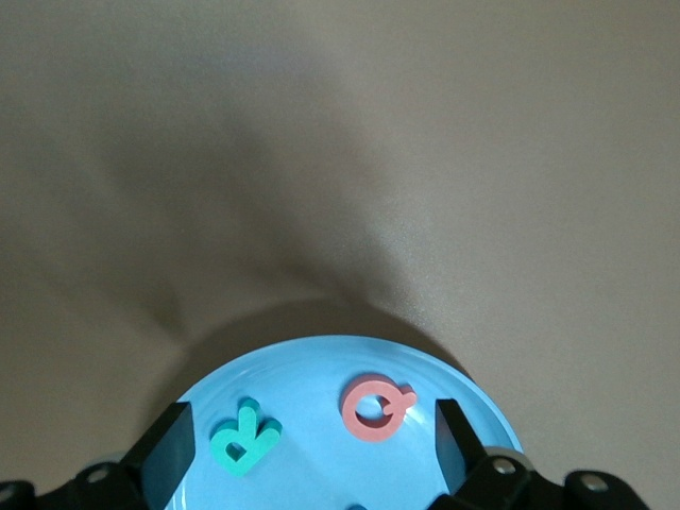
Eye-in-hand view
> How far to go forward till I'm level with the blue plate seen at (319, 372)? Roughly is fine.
4 cm
